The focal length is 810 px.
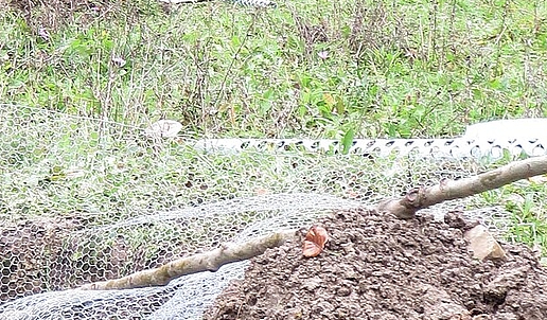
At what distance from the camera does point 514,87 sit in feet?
16.0

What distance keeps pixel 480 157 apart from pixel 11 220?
1737 millimetres

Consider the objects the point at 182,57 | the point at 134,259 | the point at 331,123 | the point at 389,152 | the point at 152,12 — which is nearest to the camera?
the point at 134,259

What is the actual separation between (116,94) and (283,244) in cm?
259

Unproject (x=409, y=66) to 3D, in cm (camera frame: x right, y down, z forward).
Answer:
(89, -62, 542)

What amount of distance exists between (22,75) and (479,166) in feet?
9.44

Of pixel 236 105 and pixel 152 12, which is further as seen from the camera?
pixel 152 12

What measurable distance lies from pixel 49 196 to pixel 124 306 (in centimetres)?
91

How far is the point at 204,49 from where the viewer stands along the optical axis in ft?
17.3

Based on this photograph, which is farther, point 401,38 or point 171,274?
point 401,38

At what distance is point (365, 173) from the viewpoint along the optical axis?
302 centimetres

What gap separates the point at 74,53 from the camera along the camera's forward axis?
197 inches

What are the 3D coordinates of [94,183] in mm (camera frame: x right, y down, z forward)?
(-685, 92, 3065)

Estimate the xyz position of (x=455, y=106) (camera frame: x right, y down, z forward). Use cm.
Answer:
(98, -29, 449)

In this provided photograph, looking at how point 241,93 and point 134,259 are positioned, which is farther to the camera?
point 241,93

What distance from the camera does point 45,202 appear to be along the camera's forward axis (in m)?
2.88

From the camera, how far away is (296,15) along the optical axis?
20.0 ft

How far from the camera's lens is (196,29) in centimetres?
607

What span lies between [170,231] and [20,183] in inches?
30.4

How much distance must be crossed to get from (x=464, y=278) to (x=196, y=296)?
0.69 m

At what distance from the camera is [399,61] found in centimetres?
546

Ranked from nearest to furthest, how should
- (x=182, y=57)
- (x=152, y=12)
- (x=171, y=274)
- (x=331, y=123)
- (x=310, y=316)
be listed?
(x=310, y=316) < (x=171, y=274) < (x=331, y=123) < (x=182, y=57) < (x=152, y=12)

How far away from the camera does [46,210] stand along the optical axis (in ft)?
9.29
